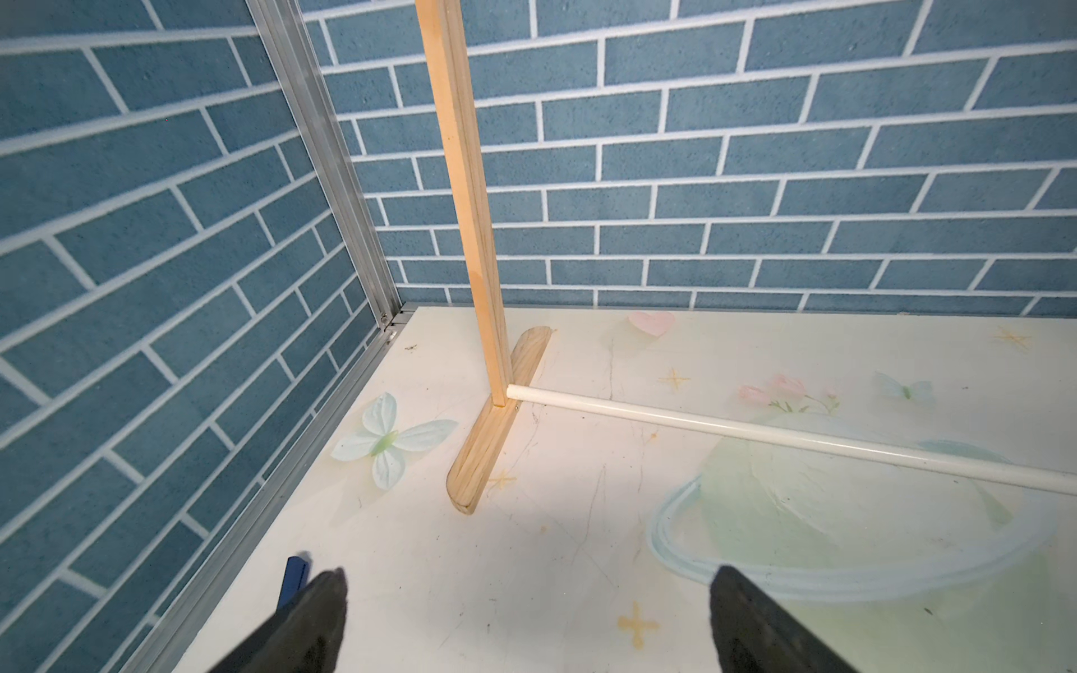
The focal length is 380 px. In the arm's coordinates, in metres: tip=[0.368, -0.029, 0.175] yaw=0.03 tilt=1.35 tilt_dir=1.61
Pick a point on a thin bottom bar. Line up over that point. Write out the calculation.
Thin bottom bar: at (634, 412)
Spot straight below the gripper: below the picture
Gap right in the picture ~ 0.089 m
Gap up in the picture ~ 0.197 m
Picture right, in the arm's axes = (cos(yaw), sin(yaw)) = (cos(0.03), sin(0.03)) = (1.000, 0.030)
Picture up, in the arm's axes = (-sin(yaw), cos(yaw)) = (-0.030, 1.000)
Move = gap right * picture right + gap up * picture up = 0.089 * (1.000, 0.030) + 0.197 * (-0.030, 1.000) = (0.083, 0.200) m
Target = tip + move = (0.368, -0.029) + (0.083, 0.200) = (0.451, 0.171) m
Distance to move = sqrt(0.083**2 + 0.200**2) = 0.217 m
Already lined up (within 0.02 m)? 0.217 >= 0.02, so no
